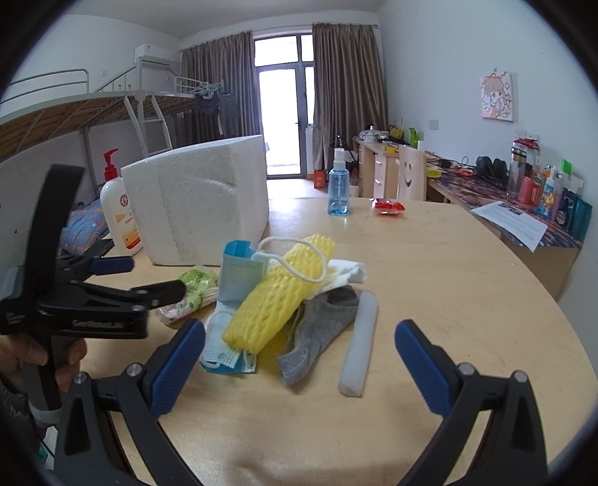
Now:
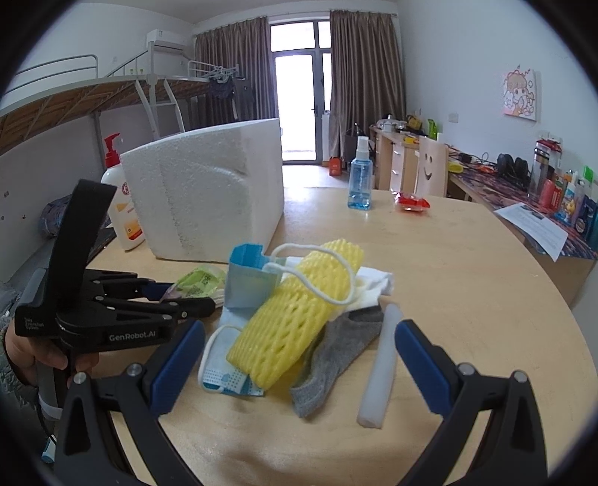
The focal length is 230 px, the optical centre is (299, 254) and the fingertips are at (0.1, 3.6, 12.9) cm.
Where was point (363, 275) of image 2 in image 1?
[337, 265]
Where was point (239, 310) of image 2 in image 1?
[231, 302]
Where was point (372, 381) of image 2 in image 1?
[349, 354]
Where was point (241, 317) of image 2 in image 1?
[234, 307]
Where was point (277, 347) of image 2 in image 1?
[263, 316]
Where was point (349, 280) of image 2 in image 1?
[322, 264]
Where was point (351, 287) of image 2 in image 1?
[324, 269]
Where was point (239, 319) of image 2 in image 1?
[231, 308]
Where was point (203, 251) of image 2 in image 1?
[197, 256]
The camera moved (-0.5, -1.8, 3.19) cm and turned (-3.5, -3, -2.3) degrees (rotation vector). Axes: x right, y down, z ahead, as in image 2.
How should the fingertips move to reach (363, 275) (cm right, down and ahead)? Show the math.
Match in image 1: (337, 265)
Lens distortion: small
With the camera's turn undone = (337, 265) rotated by (3.5, 3, 2.3) degrees = (349, 253)
Parallax in y = 253 − 275 = -22 px
Pixels from centre = 253 − 254 = -1 px
Depth = (focal length × move down − pixels from centre × move ahead) ÷ parallax = (230 × (-1.8) − (-1) × 3.19) ÷ (-22) = (-414 − (-3.19)) ÷ (-22) = -410.81 ÷ (-22) = 18.7 cm
Right of the camera ≈ 5.4 cm
Down from the camera ≈ 1.7 cm
Offset = (right, down, depth) − fingertips = (5.4, 1.7, 18.7) − (0.1, 3.6, 12.9) = (5.3, -1.9, 5.8) cm
Would closing now pinch that exact spot? no
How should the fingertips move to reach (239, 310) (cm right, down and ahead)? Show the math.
Match in image 1: (231, 302)
Lens distortion: small
With the camera's turn undone = (231, 302) rotated by (3.5, 3, 2.3) degrees = (243, 284)
Parallax in y = 284 − 310 = -26 px
Pixels from centre = 284 − 254 = 30 px
Depth = (focal length × move down − pixels from centre × move ahead) ÷ parallax = (230 × (-1.8) − 30 × 3.19) ÷ (-26) = (-414 − 95.7) ÷ (-26) = -509.7 ÷ (-26) = 19.6 cm
Right of the camera ≈ -5.3 cm
Down from the camera ≈ 5.0 cm
Offset = (right, down, depth) − fingertips = (-5.3, 5.0, 19.6) − (0.1, 3.6, 12.9) = (-5.4, 1.4, 6.7) cm
Would closing now pinch that exact spot? no
